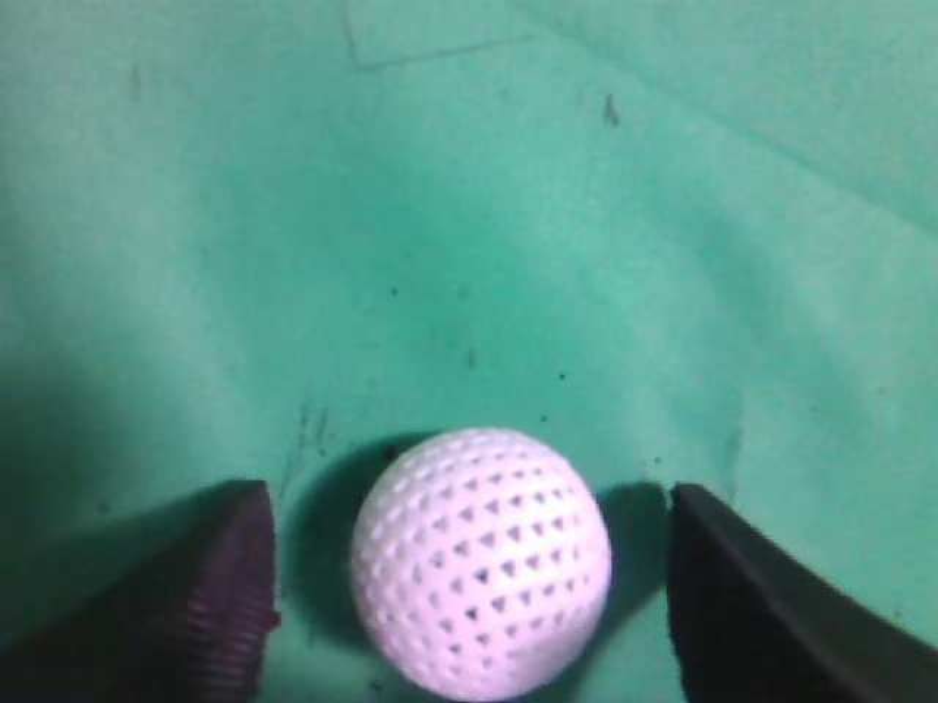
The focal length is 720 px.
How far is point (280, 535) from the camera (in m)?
0.101
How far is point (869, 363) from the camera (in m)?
0.135
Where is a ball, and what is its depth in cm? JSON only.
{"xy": [479, 560], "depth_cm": 10.3}
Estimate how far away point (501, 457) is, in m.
0.109
